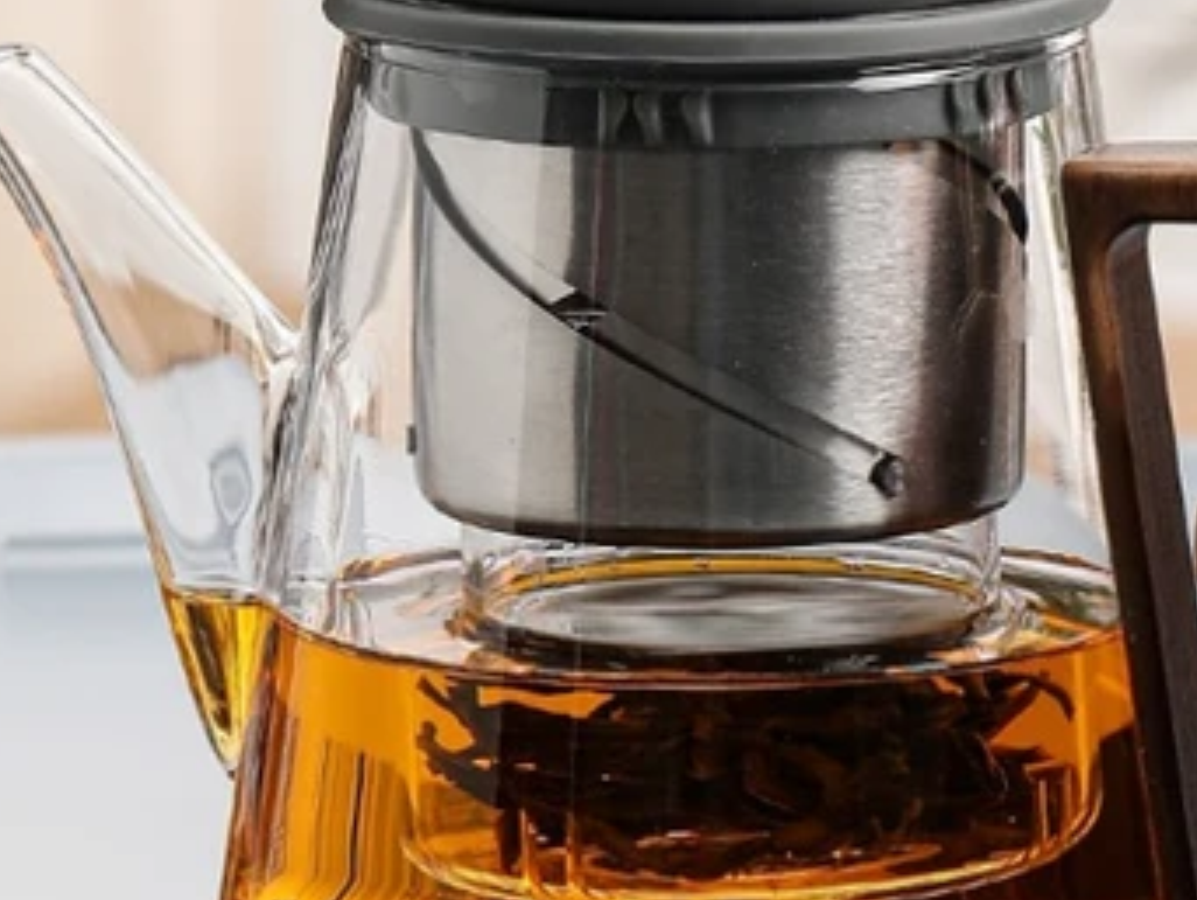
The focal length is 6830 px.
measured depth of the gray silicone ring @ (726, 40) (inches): 28.5
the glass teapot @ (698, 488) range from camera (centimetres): 73.6
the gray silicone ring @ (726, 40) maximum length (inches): 3.2
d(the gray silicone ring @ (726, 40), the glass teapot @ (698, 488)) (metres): 0.049
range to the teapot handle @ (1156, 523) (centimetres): 74.9
